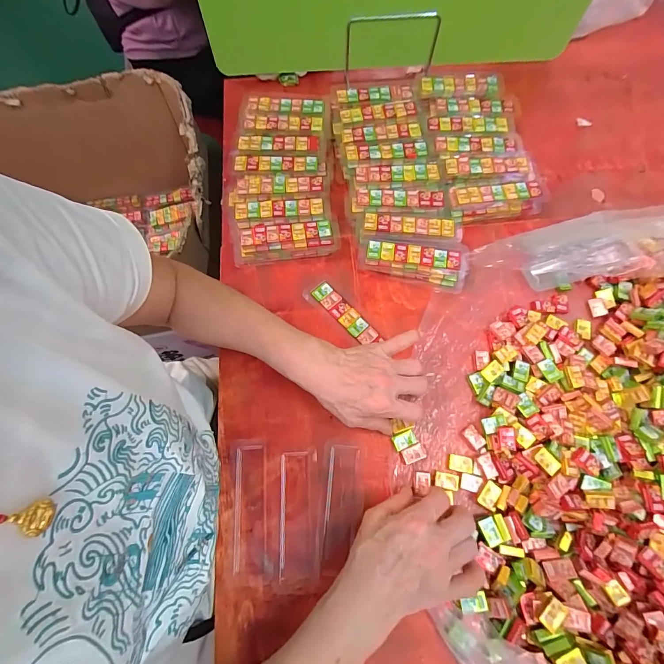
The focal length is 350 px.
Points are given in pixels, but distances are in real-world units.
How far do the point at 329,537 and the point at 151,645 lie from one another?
0.17 metres

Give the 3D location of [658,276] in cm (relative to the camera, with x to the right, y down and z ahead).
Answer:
(41.8, -7.2, 45.3)

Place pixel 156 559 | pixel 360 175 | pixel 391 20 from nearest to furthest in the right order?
pixel 156 559
pixel 360 175
pixel 391 20

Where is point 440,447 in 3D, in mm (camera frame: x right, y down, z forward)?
(125, 133, 406)

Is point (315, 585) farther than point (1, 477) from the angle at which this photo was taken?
Yes

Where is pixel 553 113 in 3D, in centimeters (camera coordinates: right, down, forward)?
(37.9, -37.3, 60.5)

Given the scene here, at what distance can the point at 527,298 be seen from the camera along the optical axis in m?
0.47

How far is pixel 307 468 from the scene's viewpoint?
1.307 feet

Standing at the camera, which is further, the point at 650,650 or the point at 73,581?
the point at 650,650

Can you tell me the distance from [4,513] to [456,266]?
0.46 m

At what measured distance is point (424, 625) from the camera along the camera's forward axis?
0.35m

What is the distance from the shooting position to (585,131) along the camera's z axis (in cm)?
59.1

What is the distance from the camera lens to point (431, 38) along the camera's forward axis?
2.039ft

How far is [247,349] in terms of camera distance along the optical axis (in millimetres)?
390

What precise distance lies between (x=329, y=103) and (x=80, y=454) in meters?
0.59

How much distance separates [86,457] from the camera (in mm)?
221

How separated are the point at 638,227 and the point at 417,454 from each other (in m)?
0.37

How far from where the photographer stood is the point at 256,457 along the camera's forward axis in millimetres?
397

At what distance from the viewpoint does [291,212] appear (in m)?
0.49

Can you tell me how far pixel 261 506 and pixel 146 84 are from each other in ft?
2.75

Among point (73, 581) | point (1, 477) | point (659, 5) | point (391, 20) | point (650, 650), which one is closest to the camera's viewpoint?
point (1, 477)

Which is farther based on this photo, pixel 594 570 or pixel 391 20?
pixel 391 20

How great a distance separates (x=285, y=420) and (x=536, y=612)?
30.4 centimetres
